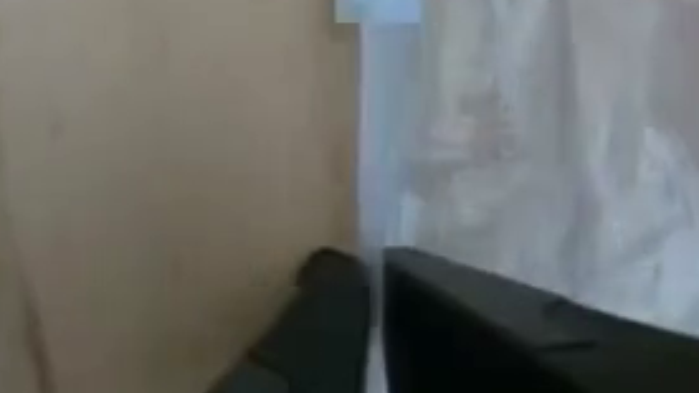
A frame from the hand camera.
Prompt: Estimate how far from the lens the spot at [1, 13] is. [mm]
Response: 83 mm

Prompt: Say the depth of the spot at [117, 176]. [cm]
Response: 9.1 cm

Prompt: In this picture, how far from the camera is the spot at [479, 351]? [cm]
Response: 7.7 cm

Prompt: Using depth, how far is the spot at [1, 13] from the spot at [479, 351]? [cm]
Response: 5.9 cm

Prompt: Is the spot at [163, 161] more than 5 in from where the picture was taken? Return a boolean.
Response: False

